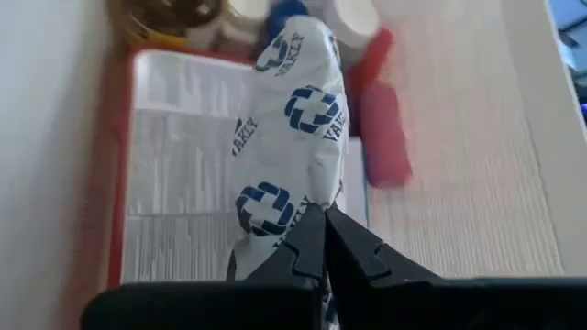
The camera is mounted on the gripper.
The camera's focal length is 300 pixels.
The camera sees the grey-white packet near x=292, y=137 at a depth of 11.5 cm.
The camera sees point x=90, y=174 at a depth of 24.4 cm.
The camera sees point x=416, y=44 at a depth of 30.0 cm.
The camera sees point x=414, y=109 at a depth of 29.1 cm.
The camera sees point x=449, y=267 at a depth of 24.0 cm.
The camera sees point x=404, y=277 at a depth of 5.8 cm.
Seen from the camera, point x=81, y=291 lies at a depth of 22.4 cm.
